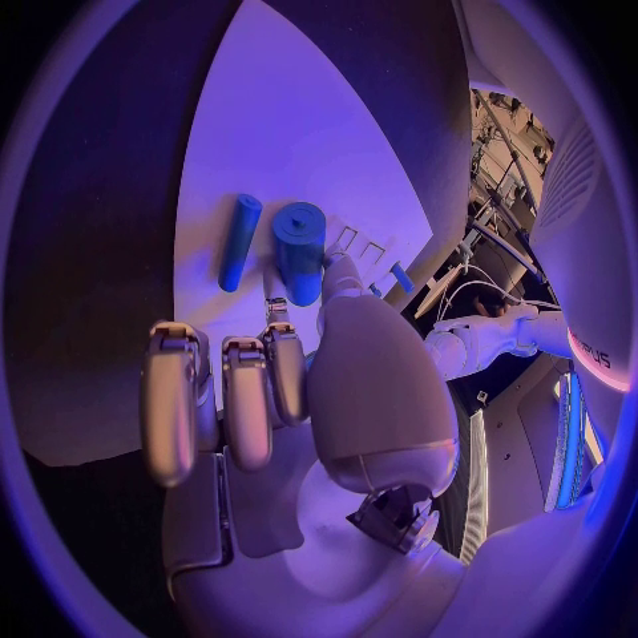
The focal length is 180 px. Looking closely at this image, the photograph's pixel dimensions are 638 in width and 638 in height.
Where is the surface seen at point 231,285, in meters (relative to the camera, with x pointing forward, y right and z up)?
(0.106, -0.052, 0.017)

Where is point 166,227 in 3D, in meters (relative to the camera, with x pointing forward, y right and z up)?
(0.072, -0.079, 0.039)

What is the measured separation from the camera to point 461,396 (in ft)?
6.84

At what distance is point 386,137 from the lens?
107mm

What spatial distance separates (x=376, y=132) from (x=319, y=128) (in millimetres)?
52

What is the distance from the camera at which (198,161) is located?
0.06 metres

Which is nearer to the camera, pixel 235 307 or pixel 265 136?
pixel 265 136

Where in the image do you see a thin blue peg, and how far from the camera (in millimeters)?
(239, 239), 89 millimeters

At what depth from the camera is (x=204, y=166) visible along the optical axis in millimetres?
65

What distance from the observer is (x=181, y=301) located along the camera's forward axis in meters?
0.11

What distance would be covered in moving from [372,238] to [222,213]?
6.35 inches

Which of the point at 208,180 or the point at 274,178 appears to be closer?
the point at 208,180

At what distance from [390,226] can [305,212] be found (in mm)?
138

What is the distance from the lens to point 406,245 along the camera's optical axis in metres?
0.26

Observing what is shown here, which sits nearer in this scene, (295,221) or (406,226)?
(295,221)

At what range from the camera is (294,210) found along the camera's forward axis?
106 mm

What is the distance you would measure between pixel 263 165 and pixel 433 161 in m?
0.20

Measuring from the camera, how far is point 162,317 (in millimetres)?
103

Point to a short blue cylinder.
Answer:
(301, 251)
